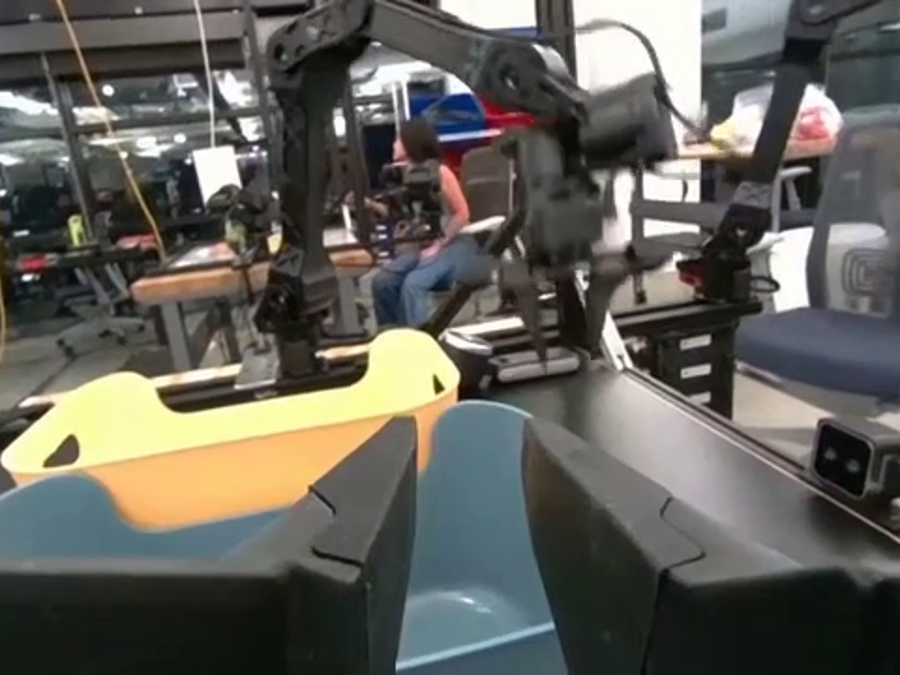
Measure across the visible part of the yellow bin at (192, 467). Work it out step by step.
True size: about 25.1 cm
Edges: (7, 471), (454, 402)
Apparent size = sqrt((454 - 7)^2 + (471 - 402)^2) = 452 px
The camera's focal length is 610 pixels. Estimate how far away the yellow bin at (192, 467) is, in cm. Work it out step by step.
Depth = focal length * true size / apparent size = 610 * 25.1 / 452 = 33.9 cm
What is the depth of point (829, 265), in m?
2.142
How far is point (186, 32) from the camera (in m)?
3.808
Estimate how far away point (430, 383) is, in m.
0.494
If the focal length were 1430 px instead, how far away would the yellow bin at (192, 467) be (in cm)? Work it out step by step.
Depth = focal length * true size / apparent size = 1430 * 25.1 / 452 = 79.4 cm
